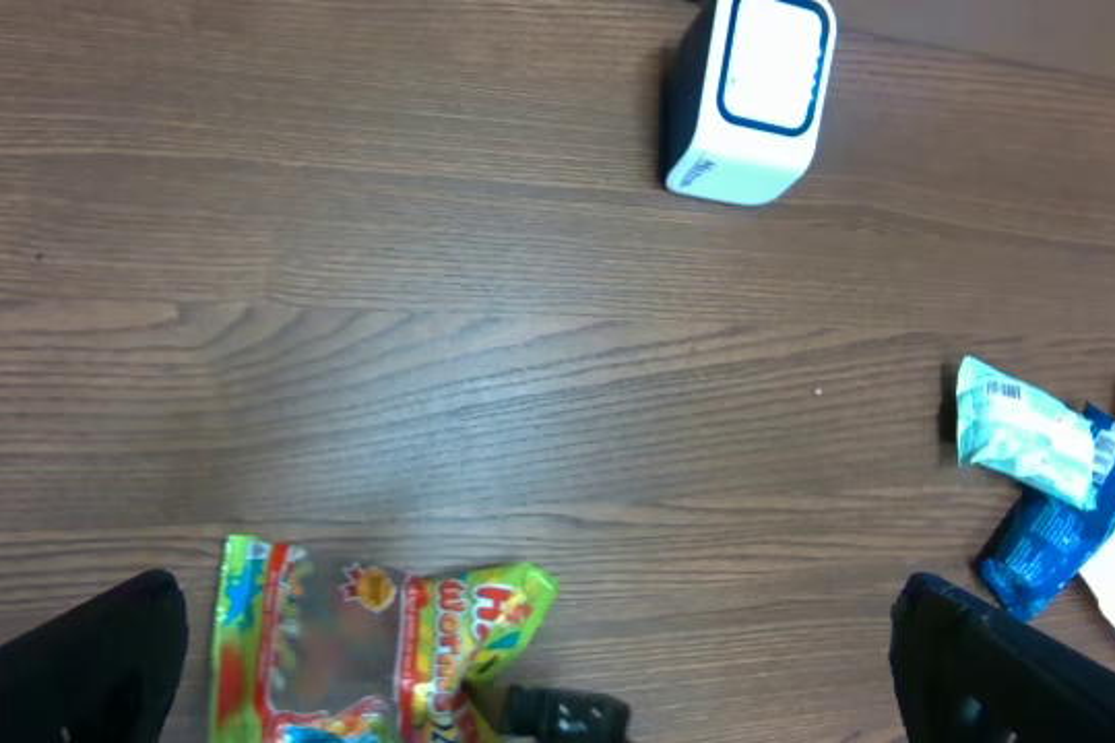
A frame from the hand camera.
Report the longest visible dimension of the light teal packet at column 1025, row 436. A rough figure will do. Around 5 inches long.
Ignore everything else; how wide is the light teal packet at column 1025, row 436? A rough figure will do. 3 inches, roughly.
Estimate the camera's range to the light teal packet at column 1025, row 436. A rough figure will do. 19 inches.
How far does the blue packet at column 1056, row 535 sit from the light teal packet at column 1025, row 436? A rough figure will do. It's about 3 inches.
